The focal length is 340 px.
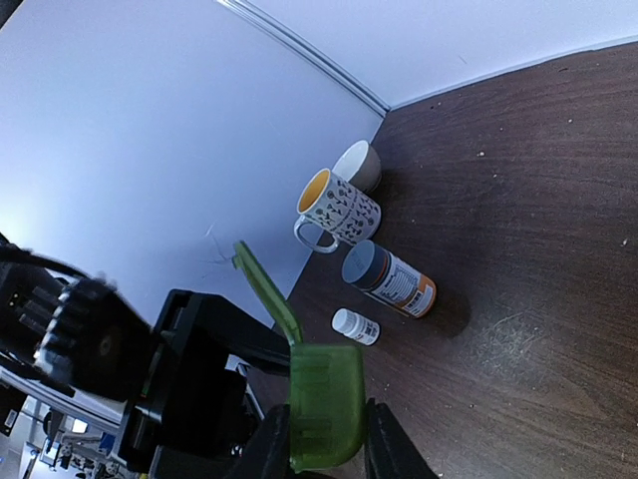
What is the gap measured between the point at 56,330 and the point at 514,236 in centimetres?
38.0

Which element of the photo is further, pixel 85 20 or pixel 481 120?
pixel 85 20

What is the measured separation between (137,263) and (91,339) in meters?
0.631

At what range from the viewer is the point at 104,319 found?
0.094 meters

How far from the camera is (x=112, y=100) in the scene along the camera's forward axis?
1.889ft

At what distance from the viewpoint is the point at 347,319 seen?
411mm

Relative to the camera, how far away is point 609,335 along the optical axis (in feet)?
0.634

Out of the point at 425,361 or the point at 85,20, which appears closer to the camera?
the point at 425,361

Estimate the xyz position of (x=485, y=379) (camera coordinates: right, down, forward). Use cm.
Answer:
(15.1, 13.3, 27.2)

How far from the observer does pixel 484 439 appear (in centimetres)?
23.8

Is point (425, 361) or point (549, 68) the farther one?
point (549, 68)

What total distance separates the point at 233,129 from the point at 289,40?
0.259 meters

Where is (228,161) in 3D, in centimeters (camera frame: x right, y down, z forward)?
(-20.4, -16.3, 69.5)

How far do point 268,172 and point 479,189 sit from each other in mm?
470

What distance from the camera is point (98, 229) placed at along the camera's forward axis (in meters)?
0.591

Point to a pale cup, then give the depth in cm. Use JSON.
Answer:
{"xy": [359, 165], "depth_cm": 61.9}

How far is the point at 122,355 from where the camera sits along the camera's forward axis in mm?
111

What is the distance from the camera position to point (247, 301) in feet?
2.398
